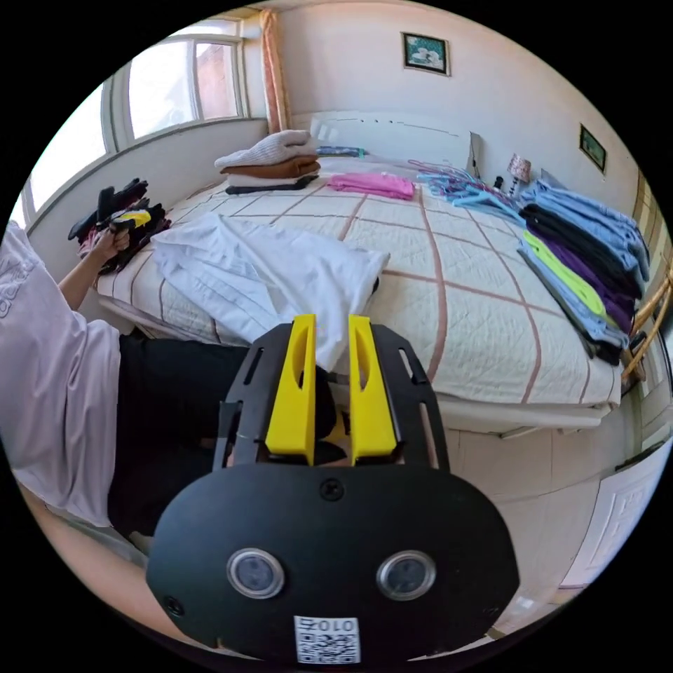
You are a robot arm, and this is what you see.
The estimated depth of the spot at [336, 240] from the camera is 31.1 centimetres.
Comparing how far the spot at [320, 322] and the spot at [269, 270] are from the camera, the nearer is the spot at [320, 322].
The z-distance from the camera to the spot at [374, 215] is 42.4 centimetres.
In the real scene, the spot at [320, 322] and the spot at [497, 309] are separated by 28.6 centimetres, point to point.
Straight-line distance, the spot at [336, 240] to the spot at [269, 270]: 12.6 centimetres.
In the real scene, the spot at [470, 270] and the spot at [261, 277] are separated by 37.5 centimetres, point to point.
The camera sees the spot at [261, 277] at a depth of 28.5 centimetres.
The spot at [470, 270] is at a depth of 30.4 centimetres.
